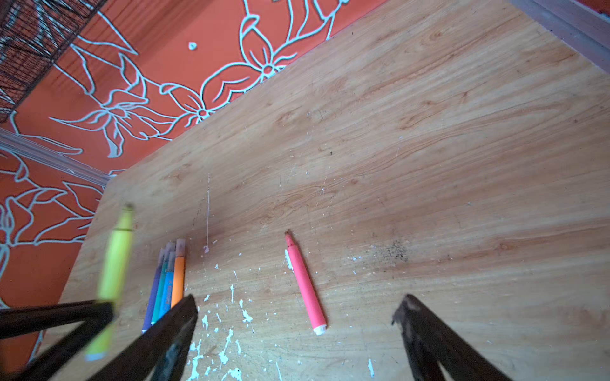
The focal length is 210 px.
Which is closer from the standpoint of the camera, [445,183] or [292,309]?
[445,183]

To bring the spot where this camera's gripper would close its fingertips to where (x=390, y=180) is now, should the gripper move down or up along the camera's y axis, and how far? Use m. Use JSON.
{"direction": "up", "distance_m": 0.055}

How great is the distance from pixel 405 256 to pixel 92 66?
0.735 metres

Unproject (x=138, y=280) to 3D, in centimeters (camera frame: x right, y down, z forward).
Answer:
(-33.1, 18.8, 44.4)

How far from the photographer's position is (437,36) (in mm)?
327

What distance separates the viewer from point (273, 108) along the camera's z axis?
0.459 m

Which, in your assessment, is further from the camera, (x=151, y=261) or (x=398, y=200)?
(x=151, y=261)

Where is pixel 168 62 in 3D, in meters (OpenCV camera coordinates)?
(-0.307, -0.272, 0.509)

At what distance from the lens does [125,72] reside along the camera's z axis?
0.518 metres

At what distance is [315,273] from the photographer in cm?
26.8

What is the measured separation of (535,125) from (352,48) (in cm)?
30.4

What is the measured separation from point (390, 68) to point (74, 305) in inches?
18.08

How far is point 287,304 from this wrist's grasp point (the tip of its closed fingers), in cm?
19.8

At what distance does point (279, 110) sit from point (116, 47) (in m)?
0.391

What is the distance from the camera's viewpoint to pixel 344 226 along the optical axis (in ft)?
0.903

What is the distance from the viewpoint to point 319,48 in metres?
0.467

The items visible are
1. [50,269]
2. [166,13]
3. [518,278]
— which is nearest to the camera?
[518,278]

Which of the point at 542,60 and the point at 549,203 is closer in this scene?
the point at 549,203

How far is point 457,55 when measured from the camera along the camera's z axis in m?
0.296

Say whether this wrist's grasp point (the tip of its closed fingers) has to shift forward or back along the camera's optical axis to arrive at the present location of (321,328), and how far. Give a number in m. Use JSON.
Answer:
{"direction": "forward", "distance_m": 0.135}

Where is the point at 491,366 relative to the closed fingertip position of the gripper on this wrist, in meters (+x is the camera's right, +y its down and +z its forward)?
(0.054, -0.004, -0.036)

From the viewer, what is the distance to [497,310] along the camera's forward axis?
0.180 meters

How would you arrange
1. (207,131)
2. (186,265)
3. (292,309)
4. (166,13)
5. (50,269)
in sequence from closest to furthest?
(292,309)
(186,265)
(166,13)
(207,131)
(50,269)

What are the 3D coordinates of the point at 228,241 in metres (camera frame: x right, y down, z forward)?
(-0.119, 0.091, 0.365)

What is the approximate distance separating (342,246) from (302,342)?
0.362 feet

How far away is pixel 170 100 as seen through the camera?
586mm

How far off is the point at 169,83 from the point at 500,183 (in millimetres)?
675
